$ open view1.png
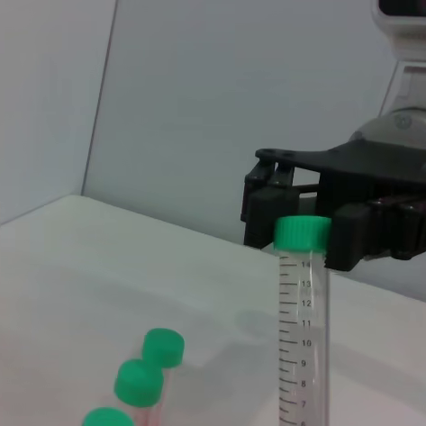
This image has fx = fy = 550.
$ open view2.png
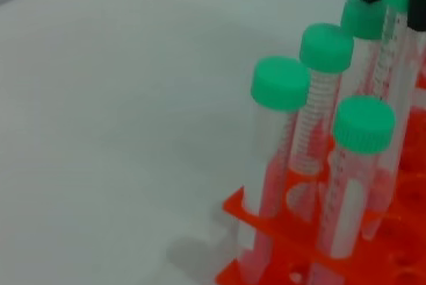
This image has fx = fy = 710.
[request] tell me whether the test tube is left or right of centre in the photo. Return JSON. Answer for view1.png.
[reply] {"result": "left"}
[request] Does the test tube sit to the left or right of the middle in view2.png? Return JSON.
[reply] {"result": "right"}
